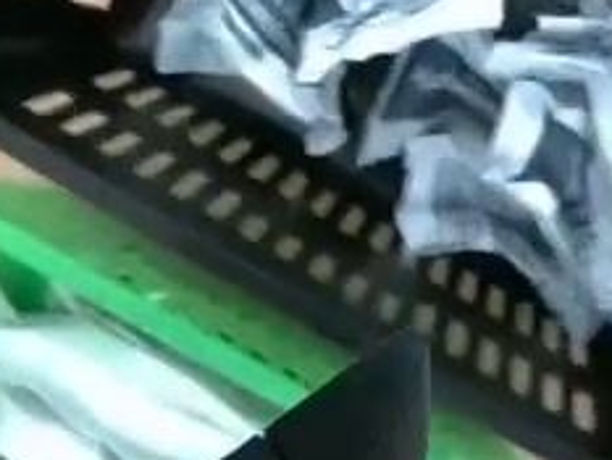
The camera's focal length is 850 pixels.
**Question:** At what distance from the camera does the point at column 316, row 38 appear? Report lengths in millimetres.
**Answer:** About 162mm.

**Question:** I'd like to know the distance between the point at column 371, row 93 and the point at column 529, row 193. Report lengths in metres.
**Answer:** About 0.038m.

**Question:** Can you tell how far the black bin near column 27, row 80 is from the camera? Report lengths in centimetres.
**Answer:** About 16.1cm.

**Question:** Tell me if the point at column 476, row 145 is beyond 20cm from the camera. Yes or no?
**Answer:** No.

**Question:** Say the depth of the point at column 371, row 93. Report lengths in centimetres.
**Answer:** About 17.5cm.

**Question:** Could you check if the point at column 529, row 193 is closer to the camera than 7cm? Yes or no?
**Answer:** No.

